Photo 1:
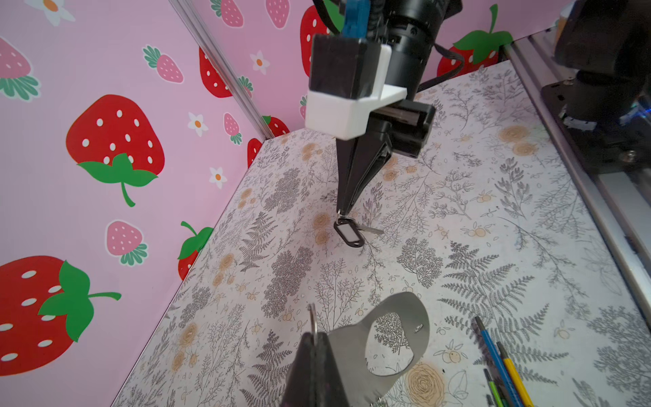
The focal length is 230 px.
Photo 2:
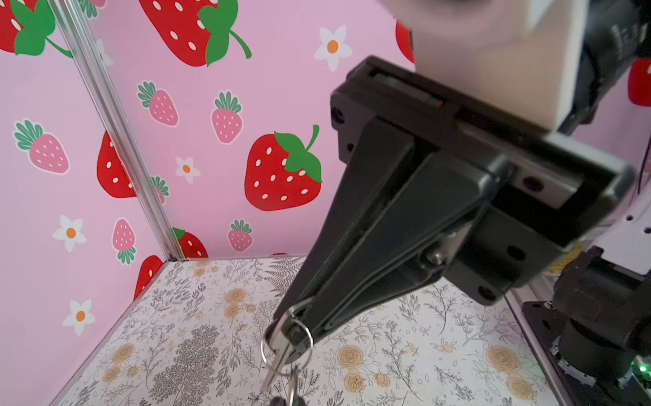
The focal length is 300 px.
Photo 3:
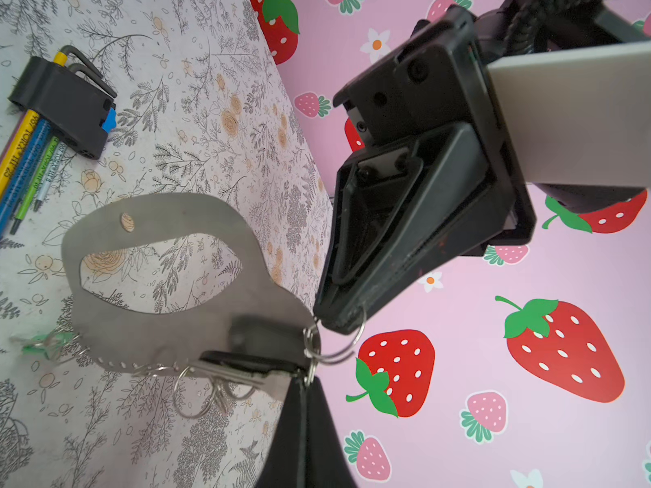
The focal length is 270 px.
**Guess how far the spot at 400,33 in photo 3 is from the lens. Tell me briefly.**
22.7 inches from the camera.

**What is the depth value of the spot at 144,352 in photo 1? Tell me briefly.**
Depth: 18.3 inches.

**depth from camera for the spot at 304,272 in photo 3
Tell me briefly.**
26.0 inches.

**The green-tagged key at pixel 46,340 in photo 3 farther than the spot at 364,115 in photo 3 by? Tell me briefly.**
Just about 2.3 inches.

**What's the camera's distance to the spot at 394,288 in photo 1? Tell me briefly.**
12.5 inches from the camera.

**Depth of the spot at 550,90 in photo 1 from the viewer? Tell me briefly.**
About 15.1 inches from the camera.

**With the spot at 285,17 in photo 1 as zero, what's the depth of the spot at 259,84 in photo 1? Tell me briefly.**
6.3 inches, approximately.

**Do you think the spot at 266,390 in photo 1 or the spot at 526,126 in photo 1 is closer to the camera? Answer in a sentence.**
The closer one is the spot at 266,390 in photo 1.

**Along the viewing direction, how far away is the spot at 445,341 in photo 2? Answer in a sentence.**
It's about 17.8 inches away.

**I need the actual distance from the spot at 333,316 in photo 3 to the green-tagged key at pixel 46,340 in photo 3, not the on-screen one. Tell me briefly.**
roughly 9.2 inches

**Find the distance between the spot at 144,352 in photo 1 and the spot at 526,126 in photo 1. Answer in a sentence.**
The distance is about 31.9 inches.

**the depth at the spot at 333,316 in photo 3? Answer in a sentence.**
I'd say 3.8 inches.

